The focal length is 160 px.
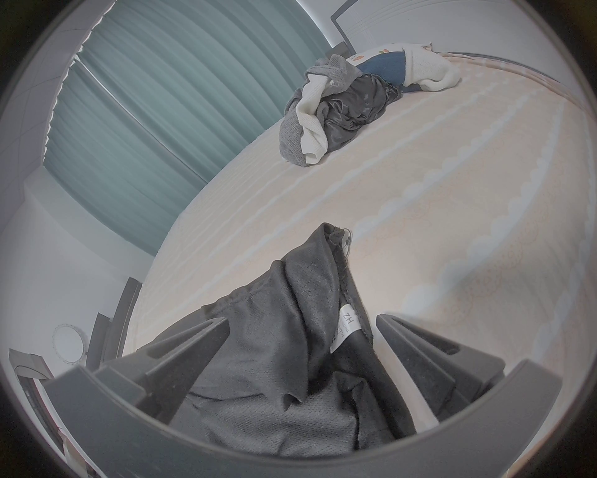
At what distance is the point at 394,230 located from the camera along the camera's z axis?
0.396ft

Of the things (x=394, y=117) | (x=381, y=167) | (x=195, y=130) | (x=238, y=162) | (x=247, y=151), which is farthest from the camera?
(x=195, y=130)

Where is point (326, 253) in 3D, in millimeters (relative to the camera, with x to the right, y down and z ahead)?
(21, 10, 120)

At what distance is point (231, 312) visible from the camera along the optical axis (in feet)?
0.515

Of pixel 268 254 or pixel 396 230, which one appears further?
pixel 268 254

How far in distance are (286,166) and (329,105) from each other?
14.8 centimetres

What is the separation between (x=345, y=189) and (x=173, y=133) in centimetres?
175.1

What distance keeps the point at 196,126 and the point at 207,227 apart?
1353 mm

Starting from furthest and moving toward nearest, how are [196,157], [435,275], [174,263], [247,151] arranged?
[196,157] → [247,151] → [174,263] → [435,275]

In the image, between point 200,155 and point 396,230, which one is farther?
point 200,155

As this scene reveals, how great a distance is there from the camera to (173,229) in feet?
3.298

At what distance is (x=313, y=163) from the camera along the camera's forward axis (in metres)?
0.251

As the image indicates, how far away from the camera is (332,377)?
0.256 feet

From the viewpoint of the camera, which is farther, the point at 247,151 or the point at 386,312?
the point at 247,151

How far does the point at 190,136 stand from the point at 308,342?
1768 mm

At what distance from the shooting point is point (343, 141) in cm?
23.6

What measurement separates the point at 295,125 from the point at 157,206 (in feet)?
6.878

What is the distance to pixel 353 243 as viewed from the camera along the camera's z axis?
0.138 metres

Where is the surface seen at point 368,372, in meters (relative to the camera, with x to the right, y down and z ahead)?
(0.040, 0.076, 0.071)

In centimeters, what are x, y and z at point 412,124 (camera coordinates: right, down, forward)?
(17.0, -17.0, 17.5)

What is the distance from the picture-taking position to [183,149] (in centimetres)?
121.4

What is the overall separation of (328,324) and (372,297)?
37 mm

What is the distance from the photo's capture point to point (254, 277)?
187mm
